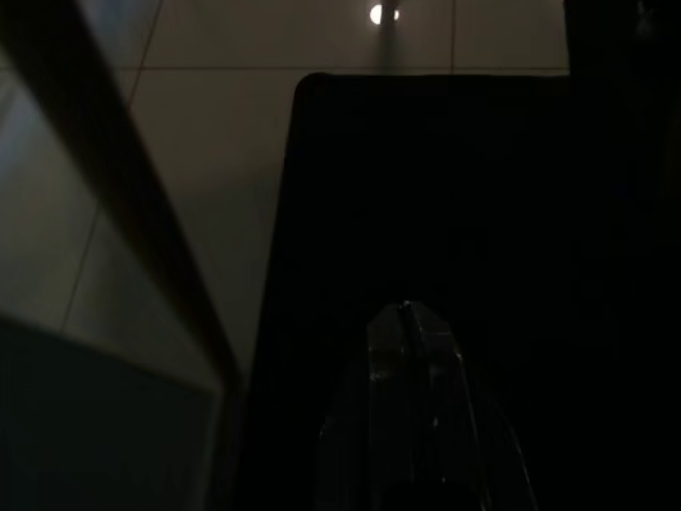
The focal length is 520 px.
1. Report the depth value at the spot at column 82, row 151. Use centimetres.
34.9 cm.
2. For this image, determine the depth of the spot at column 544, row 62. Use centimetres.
That's 89.3 cm.
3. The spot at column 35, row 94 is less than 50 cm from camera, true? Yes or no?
yes
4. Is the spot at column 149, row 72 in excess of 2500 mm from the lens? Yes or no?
no
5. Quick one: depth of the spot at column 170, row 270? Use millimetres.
Its depth is about 478 mm.
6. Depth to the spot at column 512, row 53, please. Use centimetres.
It's about 91.2 cm away.
